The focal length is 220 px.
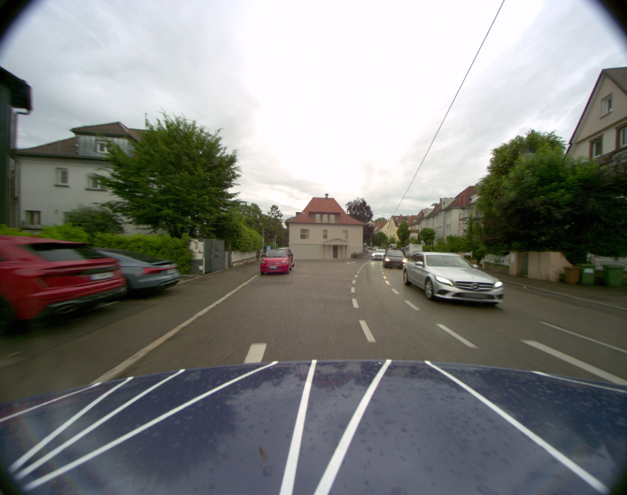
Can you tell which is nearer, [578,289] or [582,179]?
[578,289]

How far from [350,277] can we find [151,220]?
11292 mm

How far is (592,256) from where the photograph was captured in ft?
38.7

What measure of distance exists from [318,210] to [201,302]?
40675mm

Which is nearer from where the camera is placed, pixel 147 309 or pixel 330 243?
pixel 147 309

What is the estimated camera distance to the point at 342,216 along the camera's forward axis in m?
44.5

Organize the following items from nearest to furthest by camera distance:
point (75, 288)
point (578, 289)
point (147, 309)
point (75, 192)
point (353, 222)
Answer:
point (75, 288) < point (147, 309) < point (578, 289) < point (75, 192) < point (353, 222)

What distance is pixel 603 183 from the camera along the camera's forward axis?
10.7 meters

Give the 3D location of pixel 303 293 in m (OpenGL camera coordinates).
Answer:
(-0.41, -1.59, -8.07)

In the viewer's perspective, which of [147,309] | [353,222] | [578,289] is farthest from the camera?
[353,222]

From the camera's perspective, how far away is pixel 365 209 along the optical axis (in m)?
49.8

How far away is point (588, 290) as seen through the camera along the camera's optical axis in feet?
31.5

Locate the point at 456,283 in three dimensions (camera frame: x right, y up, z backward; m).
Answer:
(3.84, -0.90, -5.97)

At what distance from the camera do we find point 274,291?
8.44 meters

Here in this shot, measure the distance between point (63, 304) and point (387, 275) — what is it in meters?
12.1

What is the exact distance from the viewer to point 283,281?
432 inches

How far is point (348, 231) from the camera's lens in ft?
144

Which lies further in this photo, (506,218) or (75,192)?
(75,192)

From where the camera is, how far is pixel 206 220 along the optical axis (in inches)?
512

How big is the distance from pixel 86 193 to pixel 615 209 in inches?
1231

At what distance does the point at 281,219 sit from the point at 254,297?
71.4 metres

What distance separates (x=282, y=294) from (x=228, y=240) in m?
10.1

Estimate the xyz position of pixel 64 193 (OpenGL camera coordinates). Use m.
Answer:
(-17.85, 4.01, -15.70)
